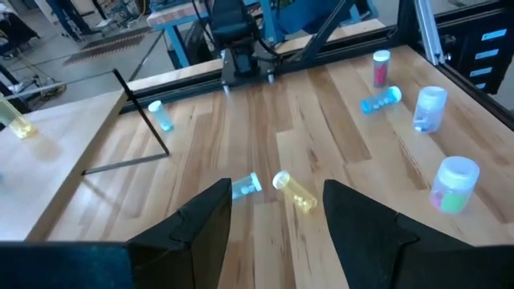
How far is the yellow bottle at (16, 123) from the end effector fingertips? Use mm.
427 millimeters

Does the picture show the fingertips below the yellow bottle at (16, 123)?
yes

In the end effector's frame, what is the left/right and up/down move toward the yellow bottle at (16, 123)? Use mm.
left by 346 millimeters and down by 36 millimeters

